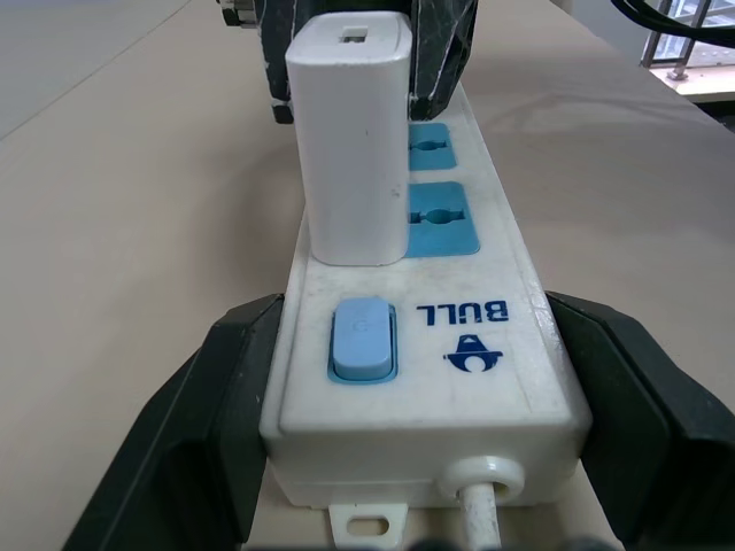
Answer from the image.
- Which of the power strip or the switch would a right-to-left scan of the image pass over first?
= the power strip
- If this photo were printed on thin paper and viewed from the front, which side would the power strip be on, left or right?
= right
